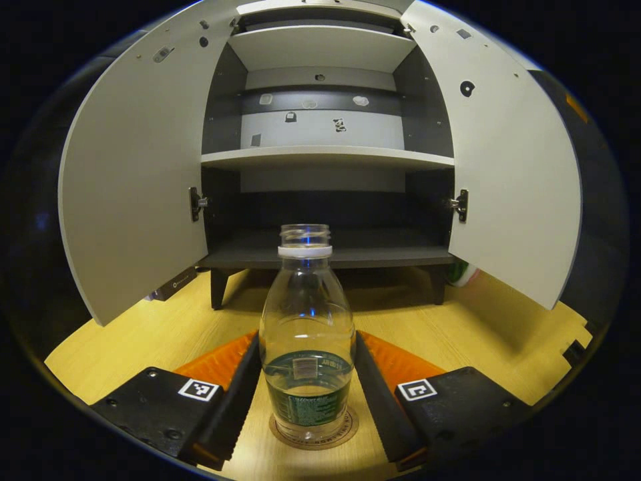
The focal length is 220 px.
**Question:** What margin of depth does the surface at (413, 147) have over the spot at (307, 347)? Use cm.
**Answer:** Around 40.2cm

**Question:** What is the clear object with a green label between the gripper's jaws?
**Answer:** An empty plastic bottle without a cap

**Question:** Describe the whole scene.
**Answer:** A gripper with two black and orange jaws is positioned around a clear plastic bottle standing on a yellowish wooden surface. Behind it is a small cabinet with dark interior panels and pale shelves, its two white doors wide open. A few small stickers or markings can be seen on the doors and inside the cabinet.

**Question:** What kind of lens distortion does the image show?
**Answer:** Strong fisheye distortion with dark edges

